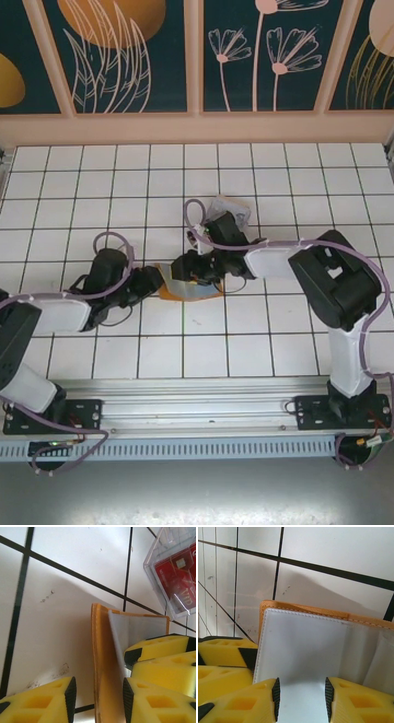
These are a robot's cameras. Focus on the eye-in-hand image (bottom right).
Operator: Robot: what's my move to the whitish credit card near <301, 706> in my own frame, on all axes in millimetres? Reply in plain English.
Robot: From the current fingertip position, the whitish credit card near <301, 706> is reached by moving 0 mm to the left, 22 mm down and 3 mm forward.
